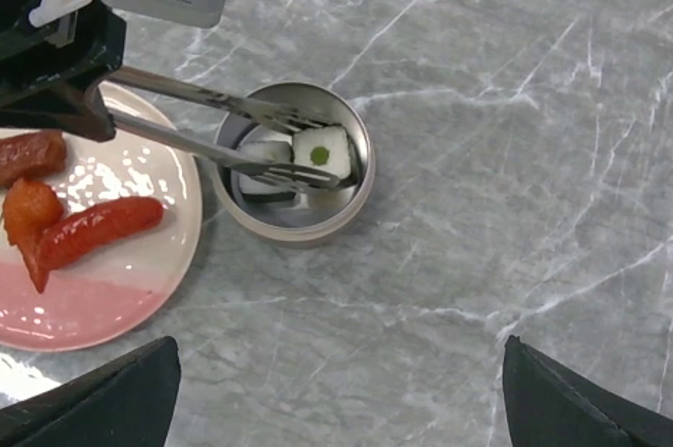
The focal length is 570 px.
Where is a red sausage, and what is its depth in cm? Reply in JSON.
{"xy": [110, 221], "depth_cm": 40.0}
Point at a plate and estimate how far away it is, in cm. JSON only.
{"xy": [97, 299], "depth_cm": 41.5}
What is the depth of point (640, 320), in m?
0.45
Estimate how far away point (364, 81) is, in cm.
46.6
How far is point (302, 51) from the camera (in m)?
0.47
